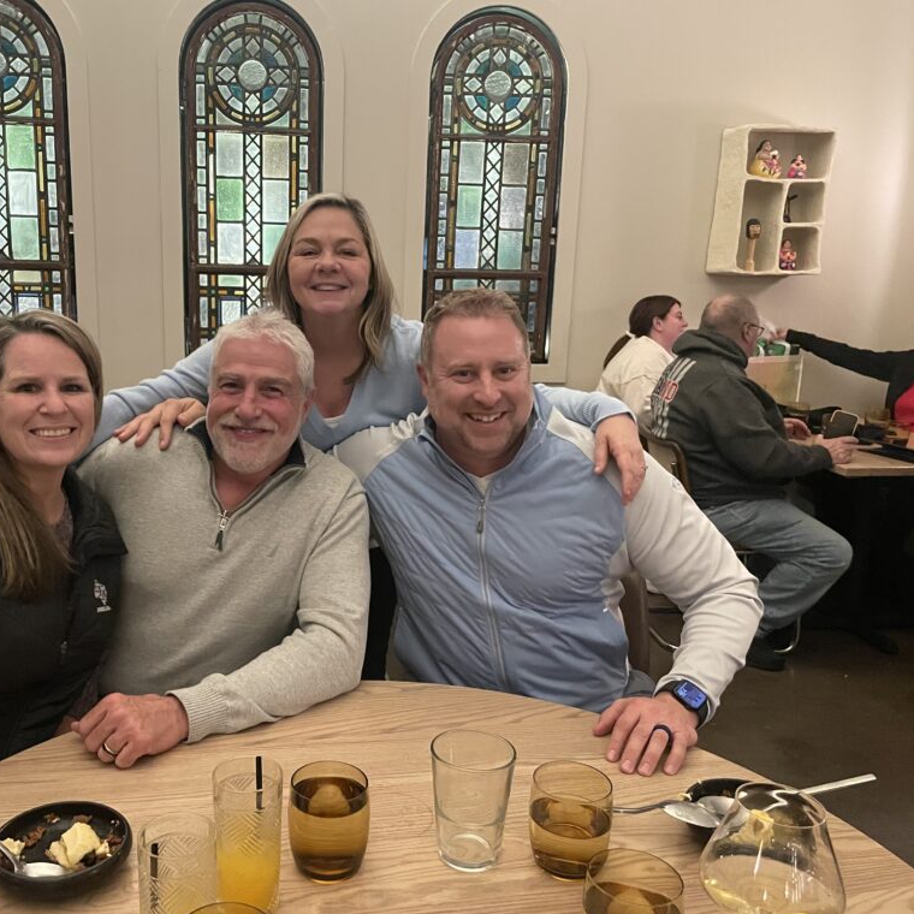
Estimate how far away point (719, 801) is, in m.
1.045
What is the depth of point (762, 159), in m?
4.594
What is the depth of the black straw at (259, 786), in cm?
96.0
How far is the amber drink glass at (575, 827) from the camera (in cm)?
98.4
